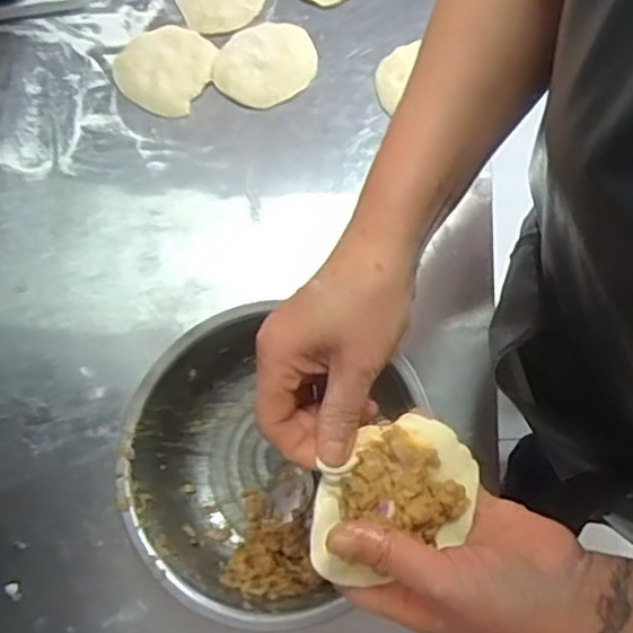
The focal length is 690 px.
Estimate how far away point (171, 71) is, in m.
0.688
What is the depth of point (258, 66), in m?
0.688
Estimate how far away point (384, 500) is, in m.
0.365
